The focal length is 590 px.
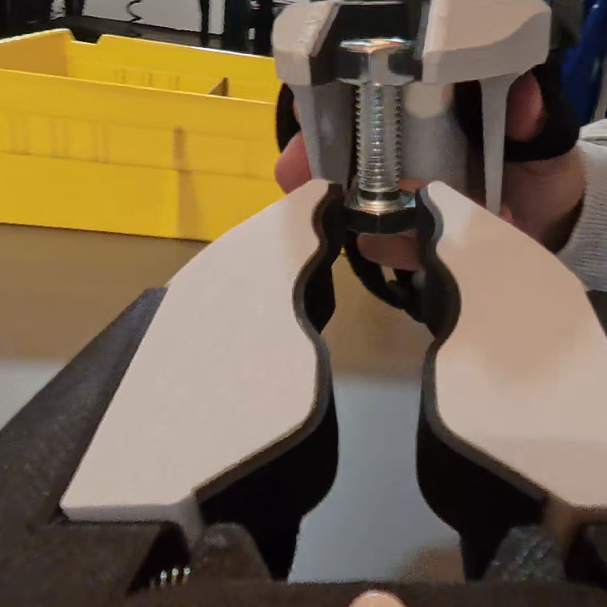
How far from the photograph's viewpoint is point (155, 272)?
0.380 metres

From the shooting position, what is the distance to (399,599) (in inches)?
2.18

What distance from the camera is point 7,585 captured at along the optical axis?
0.066 meters

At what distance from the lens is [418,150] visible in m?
0.163

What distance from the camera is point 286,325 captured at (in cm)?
8.9

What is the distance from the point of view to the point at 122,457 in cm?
7.5
